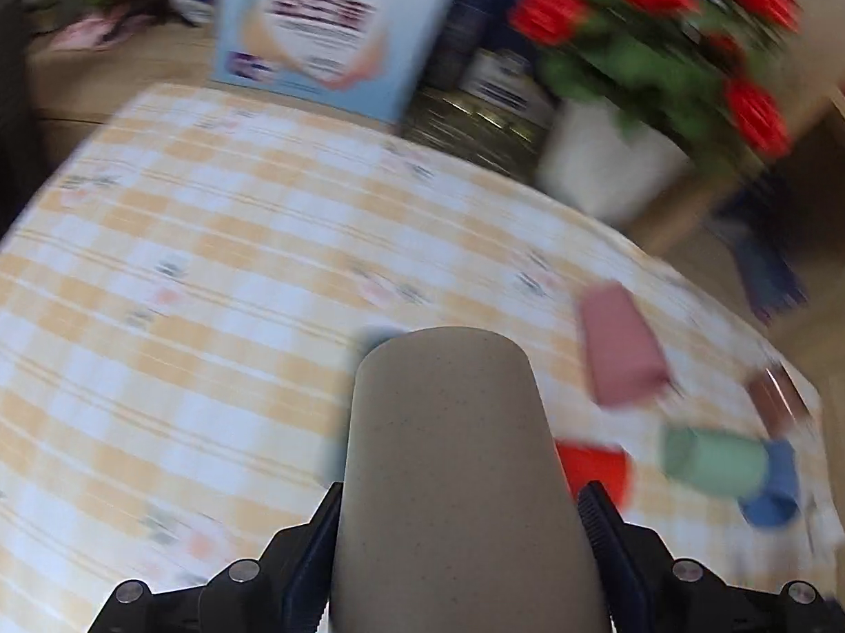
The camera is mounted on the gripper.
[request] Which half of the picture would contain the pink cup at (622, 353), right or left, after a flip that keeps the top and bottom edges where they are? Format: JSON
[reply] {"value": "left"}
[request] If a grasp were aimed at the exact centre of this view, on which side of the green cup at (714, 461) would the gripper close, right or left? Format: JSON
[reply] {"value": "left"}
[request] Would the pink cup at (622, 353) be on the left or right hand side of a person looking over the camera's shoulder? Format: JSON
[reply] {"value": "right"}
